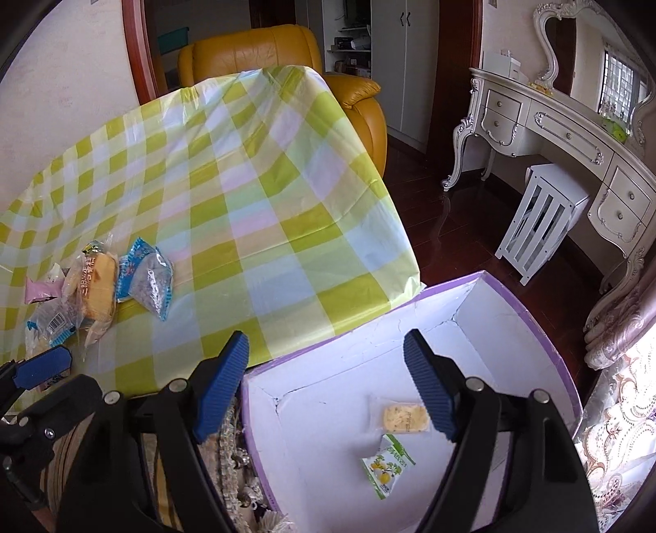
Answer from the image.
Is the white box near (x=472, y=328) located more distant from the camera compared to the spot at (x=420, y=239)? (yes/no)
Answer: No.
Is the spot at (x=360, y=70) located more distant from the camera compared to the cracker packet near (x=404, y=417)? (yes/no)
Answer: Yes.
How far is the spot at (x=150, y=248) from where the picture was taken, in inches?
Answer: Approximately 9.2 inches.
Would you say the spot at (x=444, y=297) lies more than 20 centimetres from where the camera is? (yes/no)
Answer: Yes.
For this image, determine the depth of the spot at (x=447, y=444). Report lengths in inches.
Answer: Approximately 8.8 inches.
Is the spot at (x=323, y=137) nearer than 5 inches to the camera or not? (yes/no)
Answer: No.
